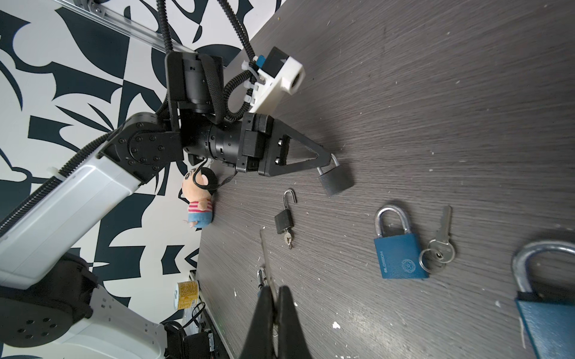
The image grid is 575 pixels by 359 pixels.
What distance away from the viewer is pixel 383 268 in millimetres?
189

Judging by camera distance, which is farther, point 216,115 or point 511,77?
point 216,115

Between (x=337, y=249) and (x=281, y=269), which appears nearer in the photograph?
(x=337, y=249)

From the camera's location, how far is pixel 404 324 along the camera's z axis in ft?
0.591

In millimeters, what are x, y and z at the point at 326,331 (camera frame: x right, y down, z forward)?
(64, 171, 245)

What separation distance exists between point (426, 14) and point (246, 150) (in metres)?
0.221

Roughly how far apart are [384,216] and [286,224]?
0.491ft

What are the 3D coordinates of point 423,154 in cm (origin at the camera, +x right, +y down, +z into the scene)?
(13.7, -2.4, 18.5)

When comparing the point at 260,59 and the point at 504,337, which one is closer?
the point at 504,337

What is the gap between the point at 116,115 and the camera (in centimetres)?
63.3

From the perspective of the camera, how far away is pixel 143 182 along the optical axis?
0.256 m

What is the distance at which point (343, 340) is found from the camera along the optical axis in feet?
0.743

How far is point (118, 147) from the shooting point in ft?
0.746

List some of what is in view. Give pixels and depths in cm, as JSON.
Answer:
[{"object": "small black padlock", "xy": [335, 180], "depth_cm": 24.9}, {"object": "key", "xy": [265, 251], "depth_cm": 37.5}]

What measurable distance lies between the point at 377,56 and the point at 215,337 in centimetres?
61.2

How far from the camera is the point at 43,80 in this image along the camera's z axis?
54.0 centimetres

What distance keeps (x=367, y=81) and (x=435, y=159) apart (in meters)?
0.120

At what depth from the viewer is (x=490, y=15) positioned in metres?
0.160
